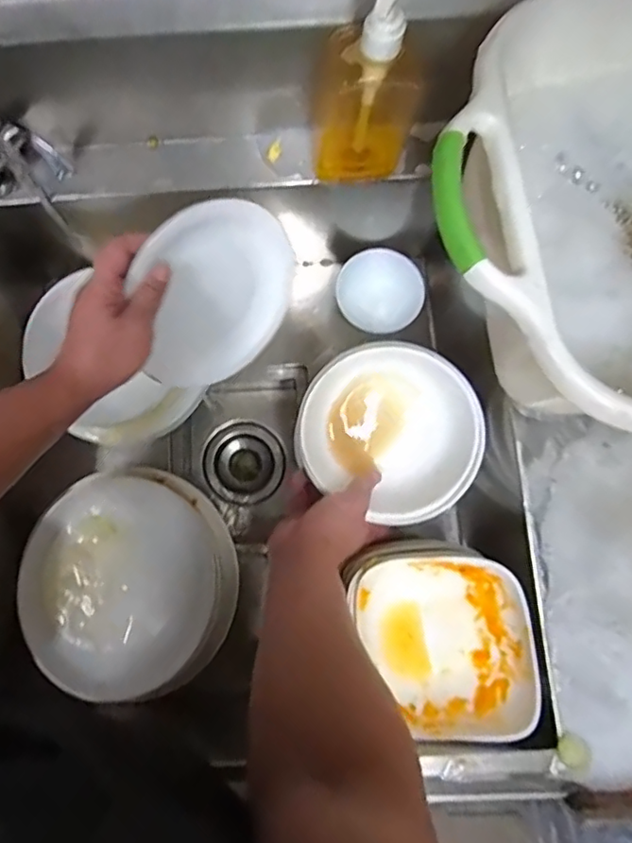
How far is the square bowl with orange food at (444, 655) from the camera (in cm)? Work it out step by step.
Edges: (437, 543), (437, 741)
True span ~ 18.1 cm
Span in the image = 741 - 543 = 198 px
Focal length ~ 570 px
Depth = focal length * true span / span in the image = 570 * 18.1 / 198 = 52.1 cm
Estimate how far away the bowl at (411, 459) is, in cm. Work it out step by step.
Edges: (293, 434), (486, 434)
True span ~ 20.7 cm
Span in the image = 486 - 293 = 193 px
Depth = focal length * true span / span in the image = 570 * 20.7 / 193 = 61.1 cm
